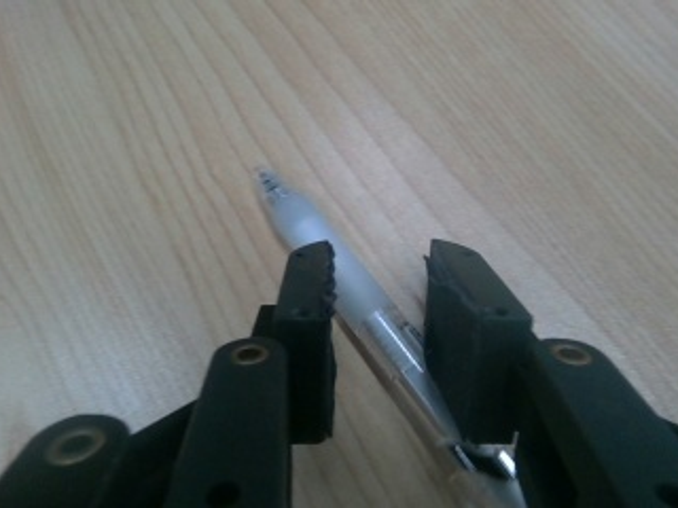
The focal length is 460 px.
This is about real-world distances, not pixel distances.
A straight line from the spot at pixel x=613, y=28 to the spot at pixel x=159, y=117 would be 0.142 m long.
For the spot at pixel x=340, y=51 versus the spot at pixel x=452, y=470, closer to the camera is the spot at pixel x=452, y=470.
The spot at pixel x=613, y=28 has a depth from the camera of 0.135 m.
